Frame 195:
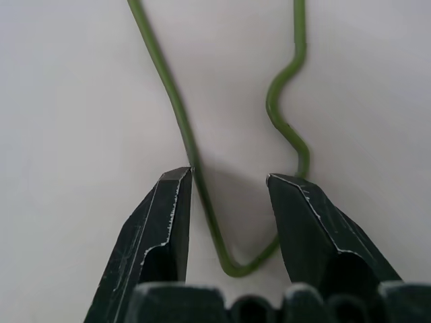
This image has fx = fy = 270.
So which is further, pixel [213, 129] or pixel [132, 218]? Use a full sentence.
Of the two, pixel [213, 129] and pixel [132, 218], the farther is pixel [213, 129].

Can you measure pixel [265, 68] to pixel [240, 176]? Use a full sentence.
The distance of pixel [265, 68] from pixel [240, 176] is about 0.045 metres.

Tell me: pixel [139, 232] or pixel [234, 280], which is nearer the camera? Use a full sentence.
Comparing pixel [139, 232] and pixel [234, 280], the smaller distance from the camera belongs to pixel [139, 232].

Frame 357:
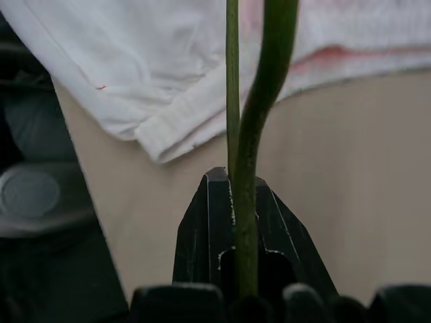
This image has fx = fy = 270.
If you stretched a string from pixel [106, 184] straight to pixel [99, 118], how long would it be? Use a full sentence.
In the real scene, pixel [106, 184] and pixel [99, 118] are separated by 0.049 metres, point to point.

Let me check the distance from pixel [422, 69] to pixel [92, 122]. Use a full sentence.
The straight-line distance between pixel [422, 69] and pixel [92, 122] is 0.257 metres.

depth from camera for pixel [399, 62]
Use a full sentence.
The distance between the camera and pixel [399, 62] comes out to 0.195 metres.

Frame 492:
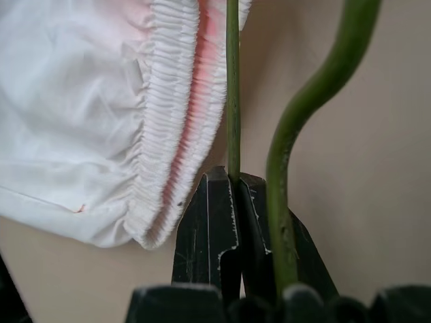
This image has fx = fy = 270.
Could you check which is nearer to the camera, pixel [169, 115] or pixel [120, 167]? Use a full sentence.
Out of pixel [169, 115] and pixel [120, 167], closest to the camera is pixel [169, 115].

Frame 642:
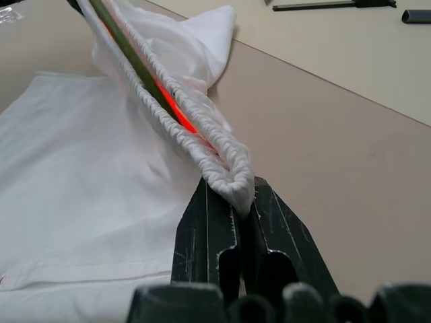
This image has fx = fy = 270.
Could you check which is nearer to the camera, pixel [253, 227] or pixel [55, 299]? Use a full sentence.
Of pixel [253, 227] and pixel [55, 299], the lower depth value goes to pixel [253, 227].

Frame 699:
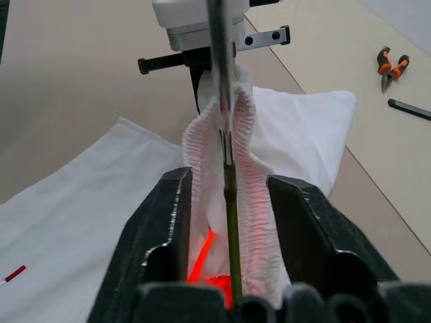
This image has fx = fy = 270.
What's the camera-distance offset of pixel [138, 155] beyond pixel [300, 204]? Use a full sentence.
Measured from the camera, pixel [138, 155] sits behind pixel [300, 204] by 0.212 metres.

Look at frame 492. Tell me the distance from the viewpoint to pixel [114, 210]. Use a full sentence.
By my estimate, pixel [114, 210] is 0.160 metres from the camera.

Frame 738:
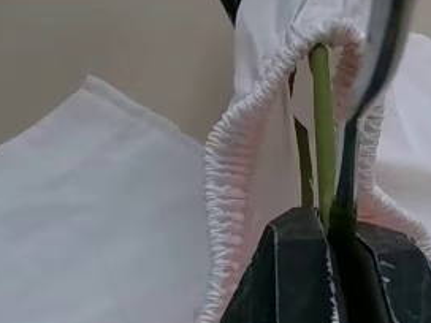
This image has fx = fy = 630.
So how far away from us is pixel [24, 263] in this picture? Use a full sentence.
The distance between the camera and pixel [24, 263] comes out to 0.265 metres.

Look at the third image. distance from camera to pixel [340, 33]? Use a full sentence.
Pixel [340, 33] sits 0.050 metres from the camera.

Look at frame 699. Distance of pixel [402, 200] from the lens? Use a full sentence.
From where the picture was taken, pixel [402, 200] is about 0.300 metres away.

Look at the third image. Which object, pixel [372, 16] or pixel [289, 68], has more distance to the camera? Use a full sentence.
Comparing pixel [289, 68] and pixel [372, 16], the more distant object is pixel [289, 68].

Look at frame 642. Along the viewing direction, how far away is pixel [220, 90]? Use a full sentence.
Seen from the camera, pixel [220, 90] lies at a depth of 0.299 metres.

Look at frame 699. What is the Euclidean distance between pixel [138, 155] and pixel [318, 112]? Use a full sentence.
The distance separating pixel [138, 155] and pixel [318, 112] is roughly 0.220 metres.

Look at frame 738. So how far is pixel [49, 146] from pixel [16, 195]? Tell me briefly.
Straight-line distance, pixel [49, 146] to pixel [16, 195]: 0.030 metres.

